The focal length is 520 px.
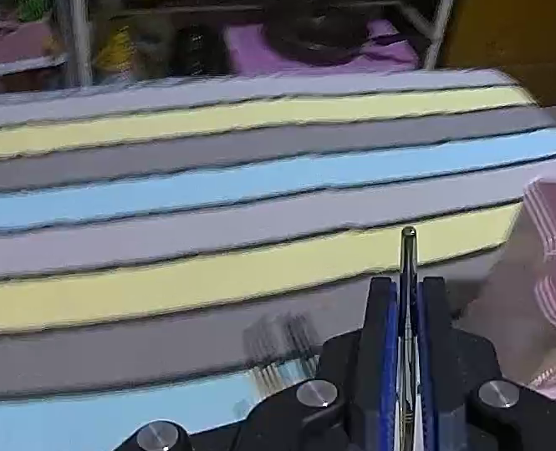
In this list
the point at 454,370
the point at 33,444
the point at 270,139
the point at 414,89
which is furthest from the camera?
the point at 414,89

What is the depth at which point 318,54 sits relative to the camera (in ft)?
4.389

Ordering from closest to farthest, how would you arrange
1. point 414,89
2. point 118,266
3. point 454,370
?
point 454,370 < point 118,266 < point 414,89

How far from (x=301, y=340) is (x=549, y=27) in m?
1.755

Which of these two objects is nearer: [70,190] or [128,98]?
[70,190]

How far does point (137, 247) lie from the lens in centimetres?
42.0

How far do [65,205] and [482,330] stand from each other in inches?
14.51

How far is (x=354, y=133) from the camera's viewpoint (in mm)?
541

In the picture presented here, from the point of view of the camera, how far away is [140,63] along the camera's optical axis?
4.958 ft

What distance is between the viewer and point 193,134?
525mm

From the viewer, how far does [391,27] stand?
59.28 inches

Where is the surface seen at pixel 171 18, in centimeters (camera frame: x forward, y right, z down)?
(151.1, -36.1, -62.9)

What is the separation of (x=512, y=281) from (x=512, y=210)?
0.185 meters

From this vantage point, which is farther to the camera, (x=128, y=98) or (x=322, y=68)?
(x=322, y=68)

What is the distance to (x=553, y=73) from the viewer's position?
178.7 centimetres

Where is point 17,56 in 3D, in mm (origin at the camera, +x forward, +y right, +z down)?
(1073, -646, -366)

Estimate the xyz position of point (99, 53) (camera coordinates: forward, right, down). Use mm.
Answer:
(1394, -546, -474)

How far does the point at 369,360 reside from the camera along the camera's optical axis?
89mm

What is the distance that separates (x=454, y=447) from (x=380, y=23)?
5.338 feet

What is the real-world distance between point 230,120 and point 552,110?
185.3 centimetres

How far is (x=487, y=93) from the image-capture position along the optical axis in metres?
0.620

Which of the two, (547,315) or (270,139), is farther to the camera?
(270,139)

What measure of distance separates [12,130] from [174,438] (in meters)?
0.532
